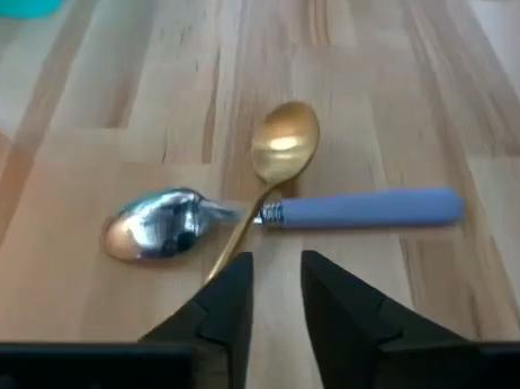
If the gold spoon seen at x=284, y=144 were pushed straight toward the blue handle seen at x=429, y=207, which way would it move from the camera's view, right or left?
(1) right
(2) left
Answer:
1
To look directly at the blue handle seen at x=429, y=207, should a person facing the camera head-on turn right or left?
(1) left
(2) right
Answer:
1
